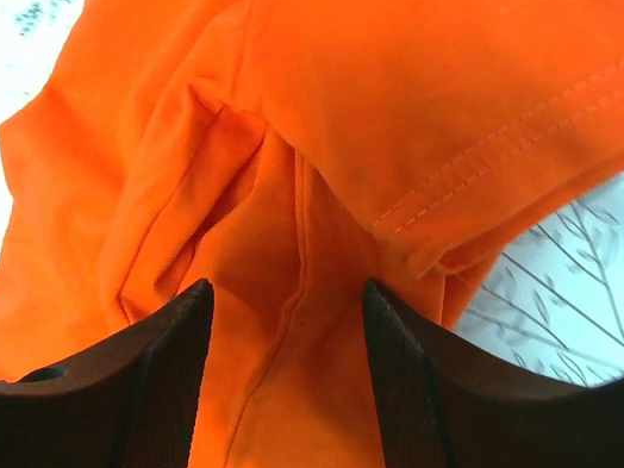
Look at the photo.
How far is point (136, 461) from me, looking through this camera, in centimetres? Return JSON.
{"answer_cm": 7.6}

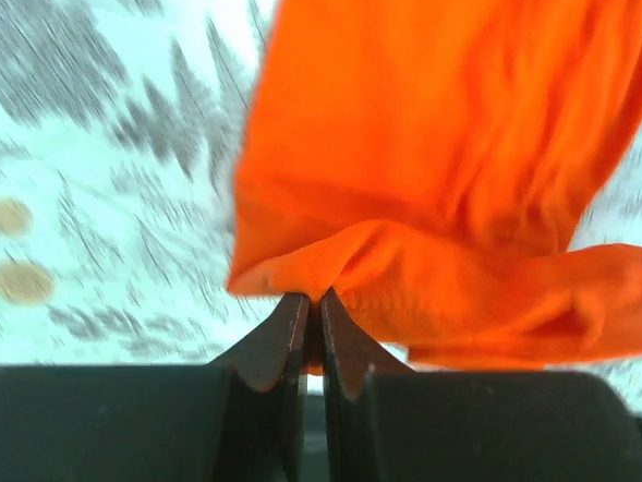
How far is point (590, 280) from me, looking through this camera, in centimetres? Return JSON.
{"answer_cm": 21.4}

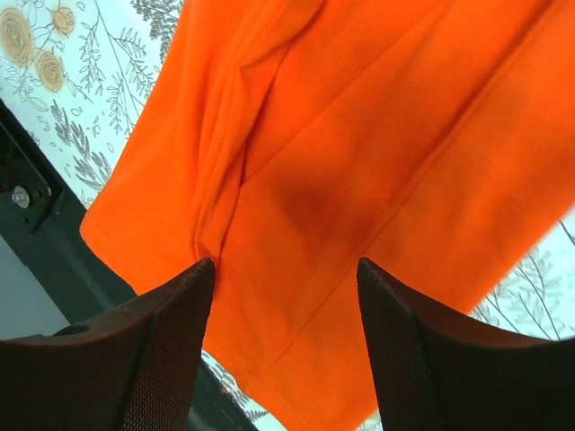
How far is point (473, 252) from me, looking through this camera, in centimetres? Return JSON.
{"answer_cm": 16.5}

